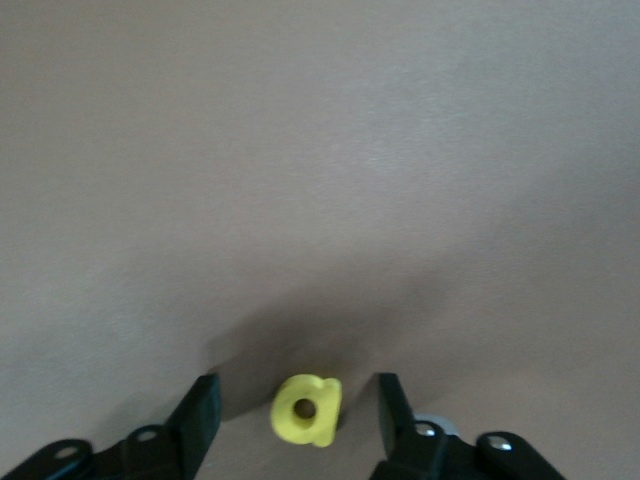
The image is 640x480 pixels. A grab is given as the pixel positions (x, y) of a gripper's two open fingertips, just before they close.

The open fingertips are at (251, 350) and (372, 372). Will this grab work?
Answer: No

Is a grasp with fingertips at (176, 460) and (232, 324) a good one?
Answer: No

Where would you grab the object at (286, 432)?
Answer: [[244, 396], [364, 414]]

